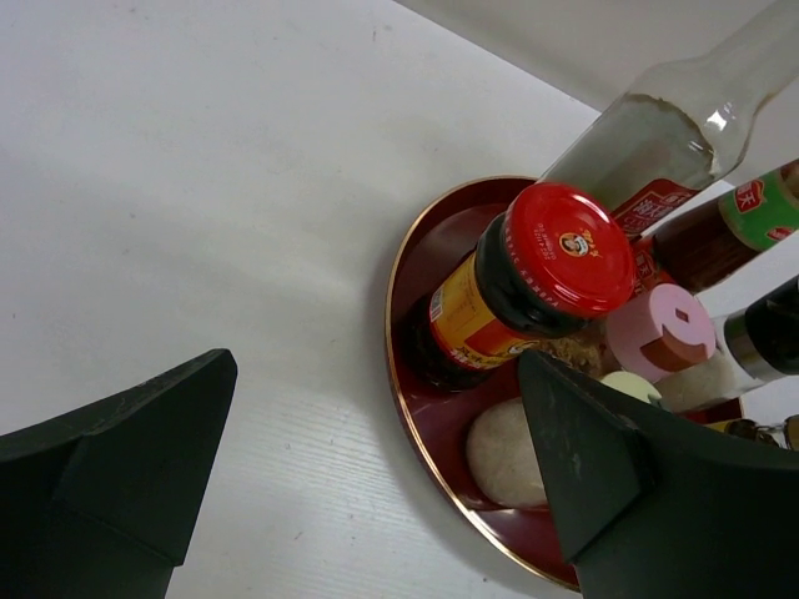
[request] How wide is the pink cap from the gripper's point of view? Measure in centimetres.
[reply] Probably around 5.8 cm.
[request] What distance separates the pink cap from the camera? Measure in centimetres.
[reply] 25.1 cm or so.
[request] Estimate how far the red-capped jar at (551,267) lies from the pink cap at (662,333) in the physical scene. Measure in centimetres.
[reply] About 9.5 cm.
